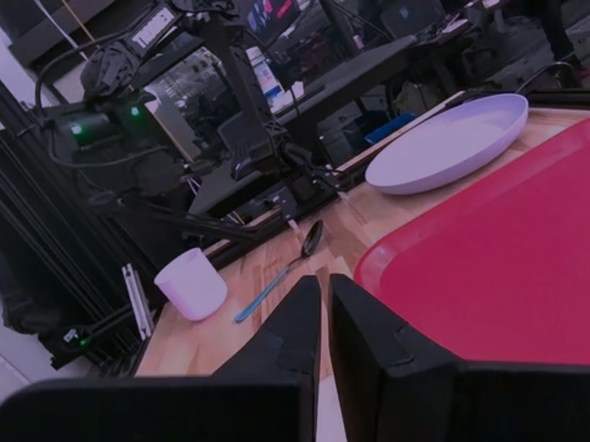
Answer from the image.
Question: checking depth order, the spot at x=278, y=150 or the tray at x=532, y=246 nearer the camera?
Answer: tray at x=532, y=246

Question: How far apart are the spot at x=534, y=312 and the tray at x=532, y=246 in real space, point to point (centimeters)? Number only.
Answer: 8.4

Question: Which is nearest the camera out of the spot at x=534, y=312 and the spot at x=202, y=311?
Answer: spot at x=534, y=312

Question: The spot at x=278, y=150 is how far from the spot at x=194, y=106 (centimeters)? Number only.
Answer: 405.3

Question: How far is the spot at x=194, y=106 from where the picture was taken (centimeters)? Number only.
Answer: 444.7

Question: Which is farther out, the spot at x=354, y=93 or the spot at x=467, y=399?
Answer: spot at x=354, y=93

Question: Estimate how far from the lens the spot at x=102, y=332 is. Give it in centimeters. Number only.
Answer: 85.8

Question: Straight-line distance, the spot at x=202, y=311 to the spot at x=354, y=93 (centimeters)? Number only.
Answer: 81.8

